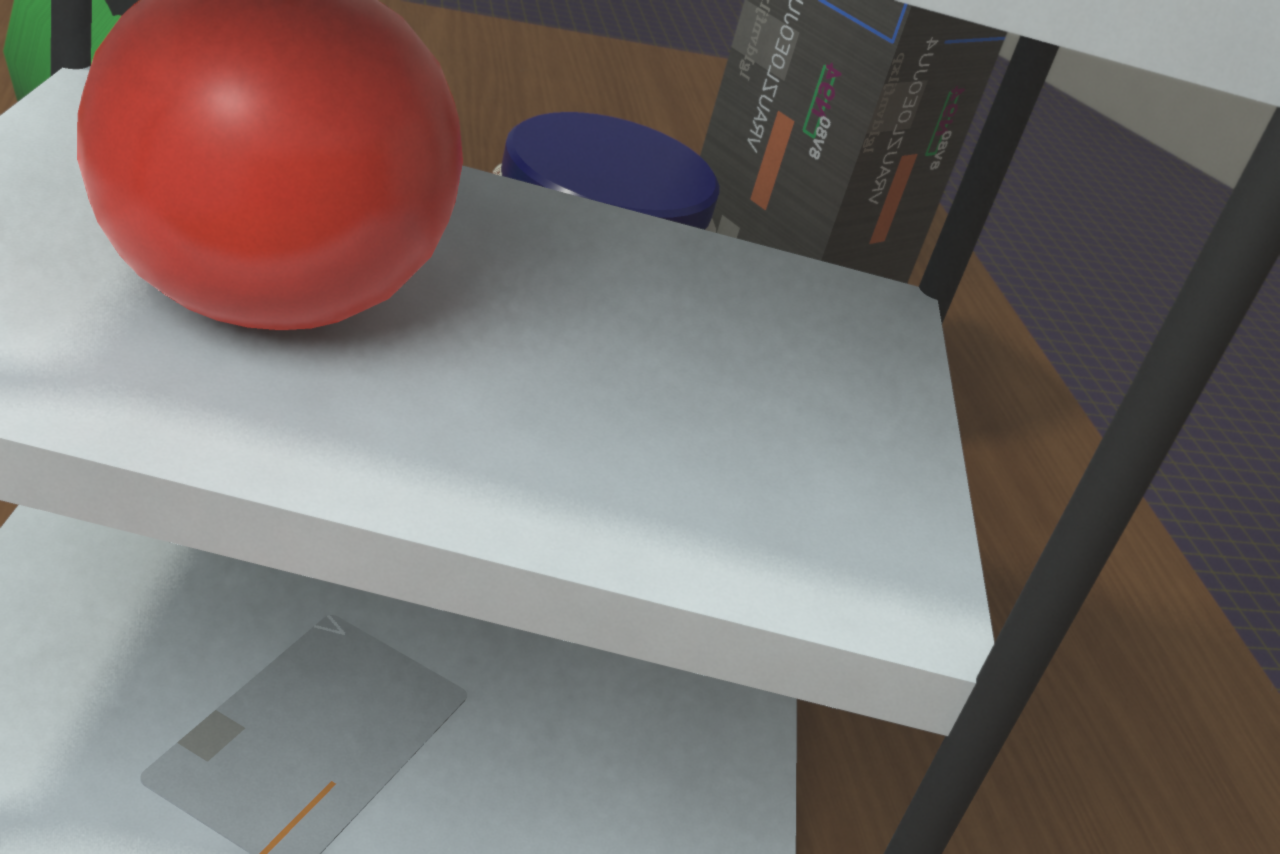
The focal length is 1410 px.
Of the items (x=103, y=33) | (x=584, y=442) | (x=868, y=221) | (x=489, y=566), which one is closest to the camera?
(x=489, y=566)

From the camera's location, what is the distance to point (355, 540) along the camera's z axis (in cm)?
27.7

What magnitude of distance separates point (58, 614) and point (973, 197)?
29.7 centimetres

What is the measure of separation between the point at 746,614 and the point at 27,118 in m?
0.239

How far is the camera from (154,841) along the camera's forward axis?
369 millimetres

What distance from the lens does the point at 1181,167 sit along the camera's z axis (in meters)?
3.220

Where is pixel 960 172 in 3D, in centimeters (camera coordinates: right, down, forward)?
(65.1, -51.7, 286.2)

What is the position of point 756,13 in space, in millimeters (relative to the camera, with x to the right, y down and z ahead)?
(46, -162, 551)

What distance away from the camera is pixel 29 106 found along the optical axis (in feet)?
1.251

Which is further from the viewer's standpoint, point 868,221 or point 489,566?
point 868,221

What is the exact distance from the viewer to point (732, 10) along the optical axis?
3367 millimetres

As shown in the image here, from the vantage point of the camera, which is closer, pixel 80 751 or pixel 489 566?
pixel 489 566

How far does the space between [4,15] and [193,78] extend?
60.3 cm

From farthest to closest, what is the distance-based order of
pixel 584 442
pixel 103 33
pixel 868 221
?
pixel 868 221 > pixel 103 33 > pixel 584 442

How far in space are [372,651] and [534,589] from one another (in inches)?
7.00

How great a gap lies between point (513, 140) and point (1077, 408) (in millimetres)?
347

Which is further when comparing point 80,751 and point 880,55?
point 880,55

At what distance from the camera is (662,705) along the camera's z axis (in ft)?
1.488

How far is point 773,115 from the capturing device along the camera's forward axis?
55.5 cm

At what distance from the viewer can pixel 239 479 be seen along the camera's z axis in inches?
10.95

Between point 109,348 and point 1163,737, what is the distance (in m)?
0.403

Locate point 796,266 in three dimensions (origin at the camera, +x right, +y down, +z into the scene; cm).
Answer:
(4.6, -4.7, 41.4)

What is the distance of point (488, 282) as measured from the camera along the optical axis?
36.4cm
